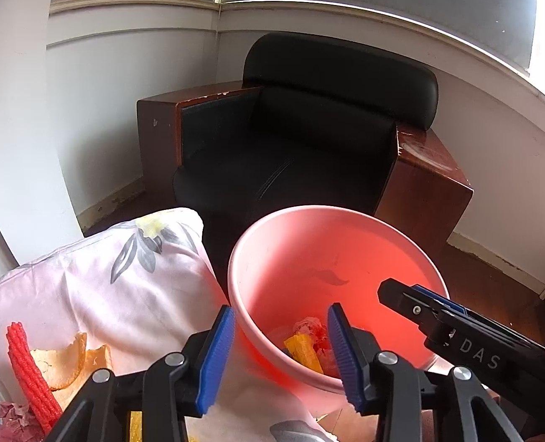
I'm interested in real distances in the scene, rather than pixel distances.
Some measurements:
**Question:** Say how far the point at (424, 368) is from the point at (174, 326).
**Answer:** 20.7 cm

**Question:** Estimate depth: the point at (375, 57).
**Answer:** 80.6 cm

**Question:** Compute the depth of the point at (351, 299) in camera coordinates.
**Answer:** 36.1 cm

